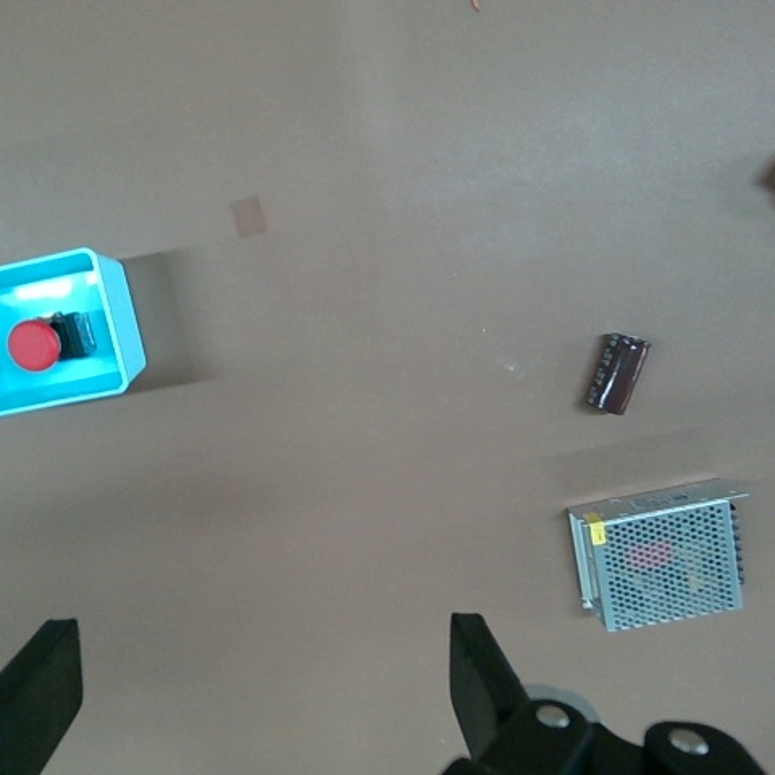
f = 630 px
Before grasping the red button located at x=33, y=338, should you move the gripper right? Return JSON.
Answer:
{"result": false}
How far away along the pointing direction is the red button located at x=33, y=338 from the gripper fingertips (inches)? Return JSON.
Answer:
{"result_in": 11.6}
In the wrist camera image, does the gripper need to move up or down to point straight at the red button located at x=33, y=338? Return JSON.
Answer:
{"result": "up"}
